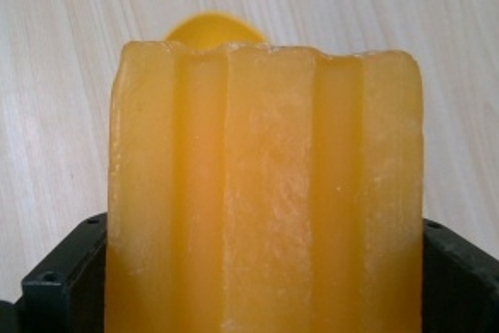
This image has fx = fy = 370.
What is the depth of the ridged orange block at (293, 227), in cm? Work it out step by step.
Actual size ≈ 6.4 cm
Edge pixels: (109, 225), (420, 229)
Apparent size = √((420 - 109)² + (229 - 225)²) = 311 px
Distance = focal length × actual size / apparent size = 370 × 6.4 / 311 = 7.6 cm
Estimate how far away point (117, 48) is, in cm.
21.8
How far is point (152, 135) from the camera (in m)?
0.076
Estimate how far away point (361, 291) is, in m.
0.074
